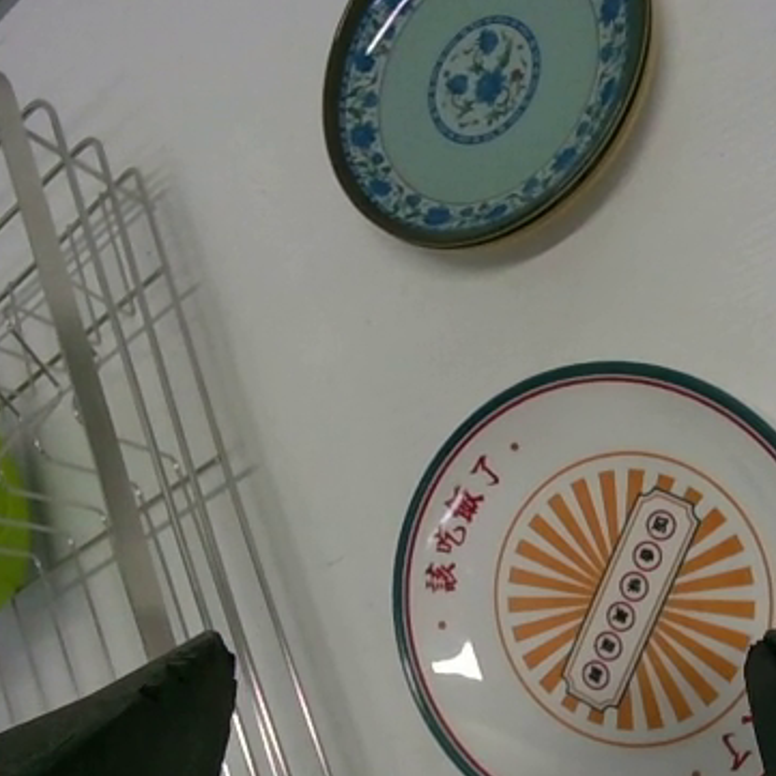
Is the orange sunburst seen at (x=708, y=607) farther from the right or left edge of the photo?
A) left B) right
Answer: A
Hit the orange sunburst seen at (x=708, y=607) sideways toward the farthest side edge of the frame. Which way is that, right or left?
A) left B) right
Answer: A
